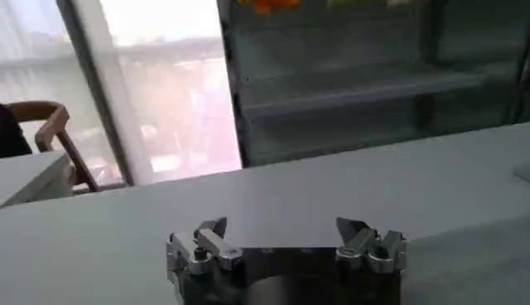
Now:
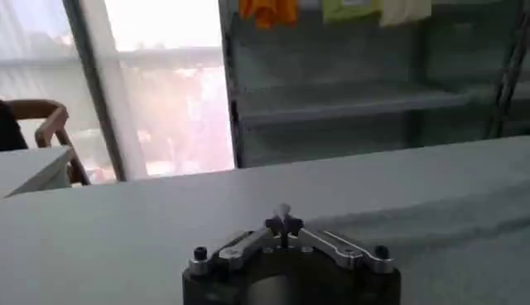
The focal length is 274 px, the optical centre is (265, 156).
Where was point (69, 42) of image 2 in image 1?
[65, 40]
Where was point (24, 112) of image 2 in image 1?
[24, 114]
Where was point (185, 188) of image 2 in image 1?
[186, 193]
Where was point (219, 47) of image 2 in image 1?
[218, 38]
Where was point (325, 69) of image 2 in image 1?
[330, 54]
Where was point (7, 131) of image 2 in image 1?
[7, 136]
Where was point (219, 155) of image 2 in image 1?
[225, 146]
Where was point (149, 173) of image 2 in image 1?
[154, 169]
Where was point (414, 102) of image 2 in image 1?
[426, 85]
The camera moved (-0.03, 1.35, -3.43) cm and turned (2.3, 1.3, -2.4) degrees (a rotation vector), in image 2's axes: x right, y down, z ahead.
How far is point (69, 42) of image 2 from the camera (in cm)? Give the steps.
In image 1: (65, 40)
Lens distortion: small
Without the rotation = (65, 40) rotated by (-2.3, -1.3, 2.4) degrees = (64, 43)
Shift in x = 64 - 69 = -5 px, too small to triangulate
Depth by eye ≈ 135.7 cm
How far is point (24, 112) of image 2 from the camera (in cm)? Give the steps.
In image 1: (24, 114)
Lens distortion: small
Without the rotation = (24, 114) rotated by (-2.3, -1.3, 2.4) degrees = (16, 114)
Shift in x = 16 - 24 = -8 px, too small to triangulate
Depth by eye ≈ 128.8 cm
